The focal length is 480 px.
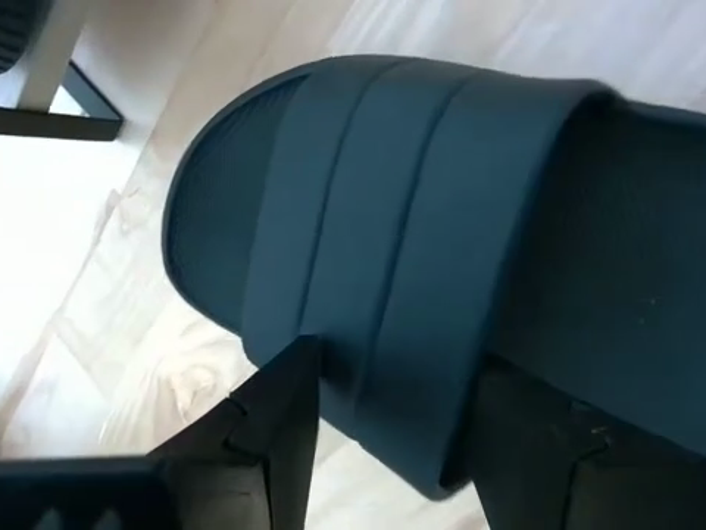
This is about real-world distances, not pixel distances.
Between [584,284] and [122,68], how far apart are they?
0.623 feet

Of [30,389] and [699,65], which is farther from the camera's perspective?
[30,389]

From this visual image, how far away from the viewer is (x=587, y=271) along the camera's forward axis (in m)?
0.122

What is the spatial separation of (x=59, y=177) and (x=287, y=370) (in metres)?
0.193

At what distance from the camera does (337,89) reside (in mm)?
106

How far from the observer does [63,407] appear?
0.242 m

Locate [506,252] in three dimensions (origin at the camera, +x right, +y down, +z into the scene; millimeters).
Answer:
(27, -2, 85)

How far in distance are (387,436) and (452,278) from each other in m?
0.037

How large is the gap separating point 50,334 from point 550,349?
0.774ft

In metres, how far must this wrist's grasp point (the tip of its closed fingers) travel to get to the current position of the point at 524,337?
0.045

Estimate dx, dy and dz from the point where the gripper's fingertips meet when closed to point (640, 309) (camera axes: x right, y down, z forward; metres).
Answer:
(0.064, -0.009, 0.009)

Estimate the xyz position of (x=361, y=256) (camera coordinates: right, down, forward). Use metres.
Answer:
(0.002, -0.002, 0.101)

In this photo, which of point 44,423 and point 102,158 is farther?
point 44,423

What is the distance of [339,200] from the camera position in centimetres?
10.3

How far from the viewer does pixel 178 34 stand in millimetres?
180

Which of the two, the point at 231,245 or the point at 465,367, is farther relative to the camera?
the point at 231,245

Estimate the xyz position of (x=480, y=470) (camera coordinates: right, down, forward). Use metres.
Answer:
(0.023, 0.037, 0.087)

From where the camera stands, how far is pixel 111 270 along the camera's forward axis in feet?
0.699

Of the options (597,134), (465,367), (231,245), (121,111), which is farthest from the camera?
(121,111)

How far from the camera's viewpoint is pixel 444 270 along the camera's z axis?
0.300 feet

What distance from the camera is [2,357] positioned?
258mm

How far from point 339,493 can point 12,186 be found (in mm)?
217

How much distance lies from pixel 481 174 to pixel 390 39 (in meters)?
0.082

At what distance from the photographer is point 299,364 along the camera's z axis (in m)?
0.087

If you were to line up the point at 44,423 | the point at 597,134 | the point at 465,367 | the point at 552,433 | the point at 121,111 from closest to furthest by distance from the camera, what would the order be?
the point at 552,433
the point at 465,367
the point at 597,134
the point at 121,111
the point at 44,423

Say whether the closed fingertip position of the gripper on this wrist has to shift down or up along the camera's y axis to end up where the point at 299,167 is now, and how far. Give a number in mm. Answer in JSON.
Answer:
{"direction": "up", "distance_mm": 43}

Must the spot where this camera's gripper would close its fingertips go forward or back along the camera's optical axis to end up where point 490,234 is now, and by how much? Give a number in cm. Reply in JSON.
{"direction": "back", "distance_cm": 2.3}
